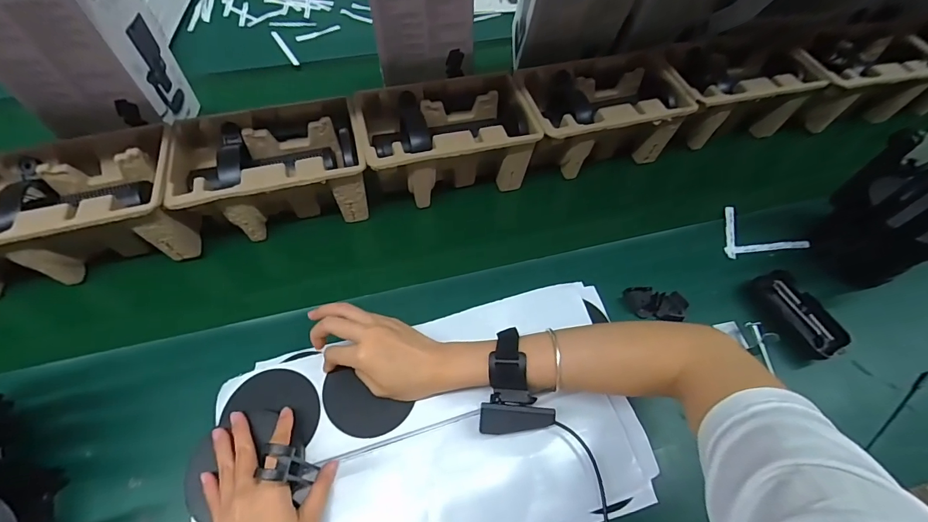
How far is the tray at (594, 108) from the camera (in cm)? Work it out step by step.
Opposite edges: (539, 143), (697, 109)
True size ≈ 24.2 cm
Size in the image = √((697 - 539)² + (143 - 109)²) = 162 px
Focal length ≈ 410 px
Distance = focal length · true size / size in the image = 410 · 24.2 / 162 = 61.2 cm
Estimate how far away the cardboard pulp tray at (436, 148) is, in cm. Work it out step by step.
Opposite edges: (365, 159), (542, 131)
True size ≈ 25.2 cm
Size in the image = √((542 - 365)² + (159 - 131)²) = 179 px
Distance = focal length · true size / size in the image = 410 · 25.2 / 179 = 57.7 cm
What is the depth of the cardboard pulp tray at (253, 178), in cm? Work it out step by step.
Opposite edges: (165, 190), (366, 162)
True size ≈ 26.5 cm
Size in the image = √((366 - 165)² + (190 - 162)²) = 203 px
Distance = focal length · true size / size in the image = 410 · 26.5 / 203 = 53.5 cm
